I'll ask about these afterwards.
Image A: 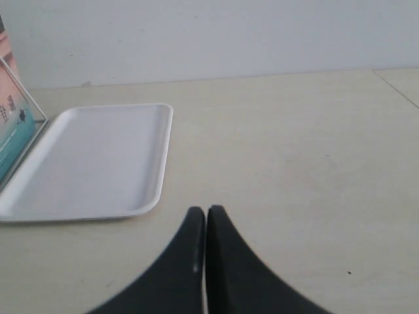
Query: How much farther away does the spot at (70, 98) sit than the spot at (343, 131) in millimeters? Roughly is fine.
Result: 146 mm.
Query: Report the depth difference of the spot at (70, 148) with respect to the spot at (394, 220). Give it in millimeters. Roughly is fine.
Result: 136 mm.
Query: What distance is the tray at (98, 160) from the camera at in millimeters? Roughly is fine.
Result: 449 mm.
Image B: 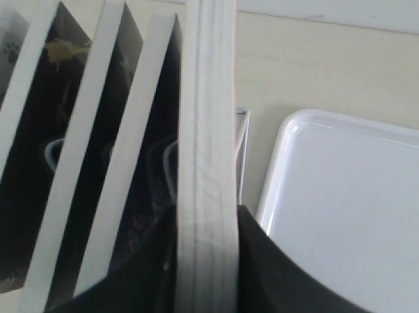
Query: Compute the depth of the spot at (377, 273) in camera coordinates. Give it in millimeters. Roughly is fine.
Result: 288 mm.
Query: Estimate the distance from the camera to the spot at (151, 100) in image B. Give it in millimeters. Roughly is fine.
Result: 143 mm.
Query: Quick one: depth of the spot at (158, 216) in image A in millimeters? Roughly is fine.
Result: 361 mm.
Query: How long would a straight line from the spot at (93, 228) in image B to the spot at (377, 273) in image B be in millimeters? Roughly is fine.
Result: 265 mm.
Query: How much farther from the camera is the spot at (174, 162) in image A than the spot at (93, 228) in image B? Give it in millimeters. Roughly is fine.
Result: 312 mm.
